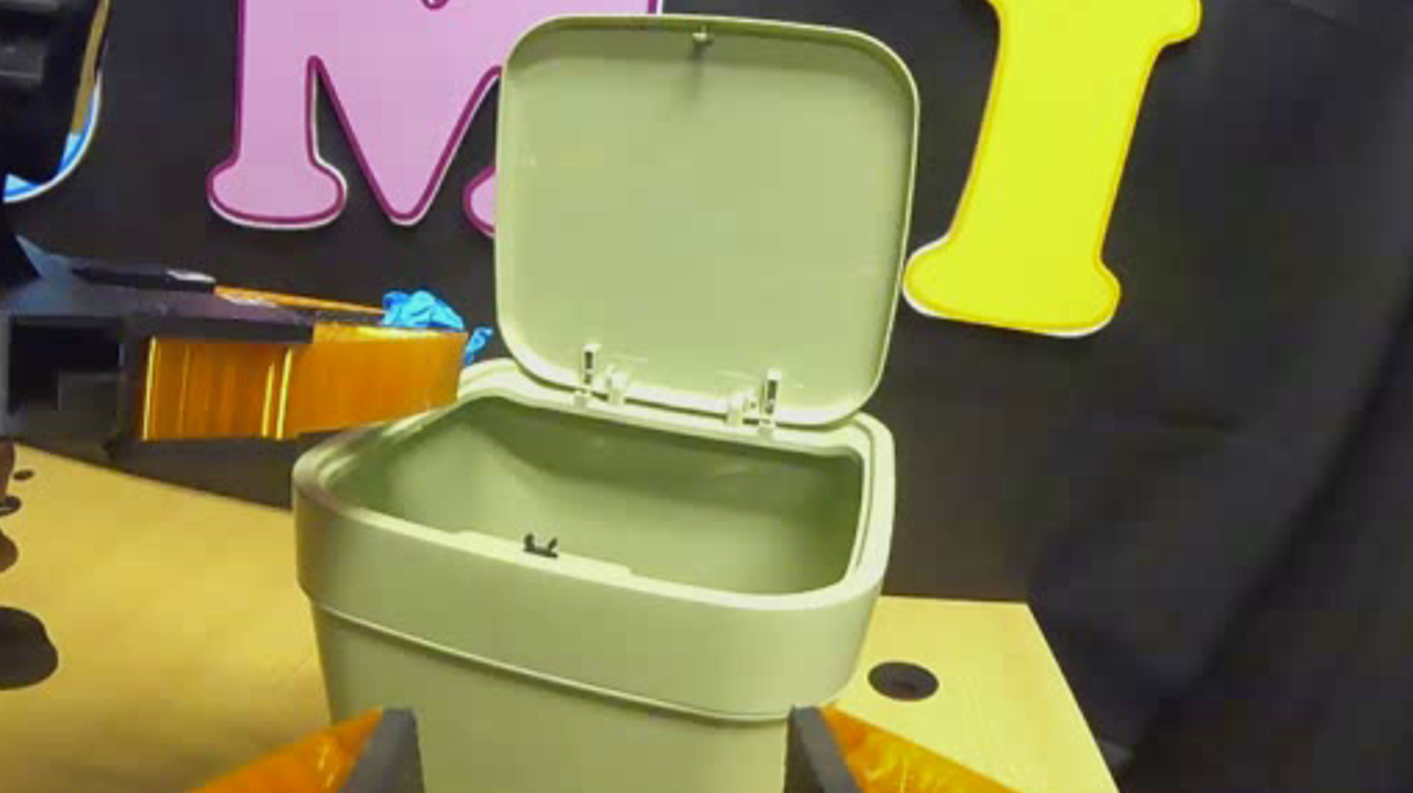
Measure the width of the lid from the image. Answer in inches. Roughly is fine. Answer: about 8 inches
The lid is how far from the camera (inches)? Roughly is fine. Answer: about 16 inches
